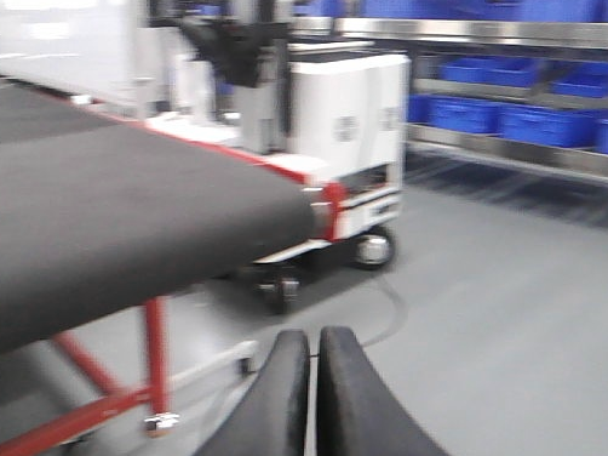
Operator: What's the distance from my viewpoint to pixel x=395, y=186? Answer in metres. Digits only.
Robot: 2.33
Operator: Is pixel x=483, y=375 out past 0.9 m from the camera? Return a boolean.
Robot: true
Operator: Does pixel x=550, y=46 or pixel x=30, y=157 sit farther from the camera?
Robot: pixel x=550, y=46
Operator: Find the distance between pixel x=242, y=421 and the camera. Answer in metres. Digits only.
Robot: 0.08
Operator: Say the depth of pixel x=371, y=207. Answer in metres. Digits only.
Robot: 2.27
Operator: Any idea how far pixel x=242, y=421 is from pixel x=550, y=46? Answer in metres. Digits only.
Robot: 2.97
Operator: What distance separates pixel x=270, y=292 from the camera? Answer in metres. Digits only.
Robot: 2.12
